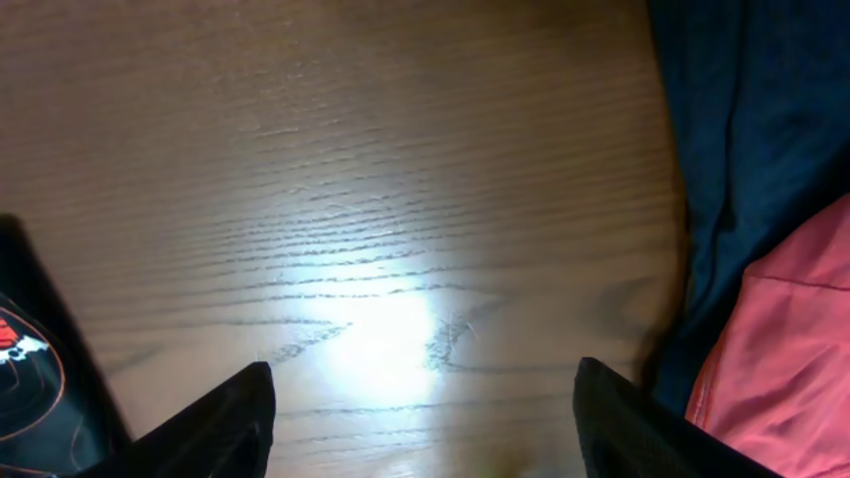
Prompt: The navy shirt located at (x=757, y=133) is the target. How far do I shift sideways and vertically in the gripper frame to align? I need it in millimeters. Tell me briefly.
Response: Move 139 mm to the right and 37 mm up.

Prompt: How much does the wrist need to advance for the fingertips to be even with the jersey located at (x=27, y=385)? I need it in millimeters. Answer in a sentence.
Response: The forward offset of the jersey located at (x=27, y=385) from the gripper's fingertips along the gripper's pointing direction is 101 mm.

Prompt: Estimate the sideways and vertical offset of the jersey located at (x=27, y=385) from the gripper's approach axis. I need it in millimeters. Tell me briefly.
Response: You'd move 211 mm to the left and 96 mm down.

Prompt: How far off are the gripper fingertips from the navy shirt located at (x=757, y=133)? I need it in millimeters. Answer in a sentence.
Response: The navy shirt located at (x=757, y=133) sits 180 mm from the gripper's fingertips.

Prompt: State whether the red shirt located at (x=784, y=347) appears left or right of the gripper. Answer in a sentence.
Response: The side of the gripper that the red shirt located at (x=784, y=347) is on is the right.

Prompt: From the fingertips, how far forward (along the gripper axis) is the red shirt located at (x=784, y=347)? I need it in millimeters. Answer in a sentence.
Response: The fingertips would come level with the red shirt located at (x=784, y=347) after a forward move of 78 mm.

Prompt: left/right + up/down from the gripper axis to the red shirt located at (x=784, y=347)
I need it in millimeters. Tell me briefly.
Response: You'd move 158 mm to the right and 49 mm down.

